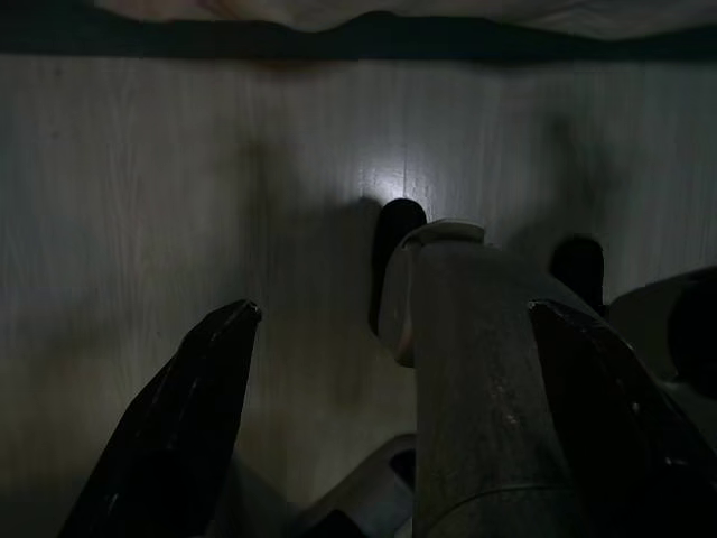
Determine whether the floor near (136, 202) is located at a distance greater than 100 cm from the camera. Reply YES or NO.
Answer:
NO
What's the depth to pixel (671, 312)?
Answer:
Approximately 32.3 cm.
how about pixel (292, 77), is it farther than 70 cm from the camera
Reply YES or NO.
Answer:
NO
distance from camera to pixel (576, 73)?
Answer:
Somewhere near 55.6 cm.
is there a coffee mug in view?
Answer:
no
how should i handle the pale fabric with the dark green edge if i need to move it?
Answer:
pinch it gently by the edge and lift slowly so it doesn't snag or bunch up.
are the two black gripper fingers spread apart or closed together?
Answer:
spread apart
